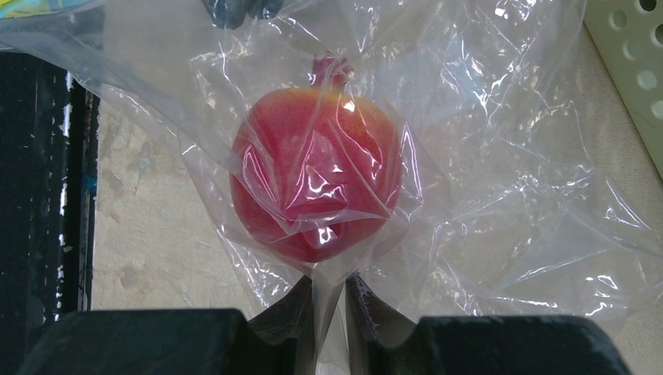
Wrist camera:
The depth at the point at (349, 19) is 179 millimetres.
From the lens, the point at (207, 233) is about 191 millimetres away.
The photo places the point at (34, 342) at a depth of 199 millimetres.
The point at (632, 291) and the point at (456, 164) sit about 113 millimetres from each other.
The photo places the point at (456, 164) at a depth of 177 millimetres.
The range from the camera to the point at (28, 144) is 193 millimetres.
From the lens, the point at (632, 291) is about 174 millimetres away.
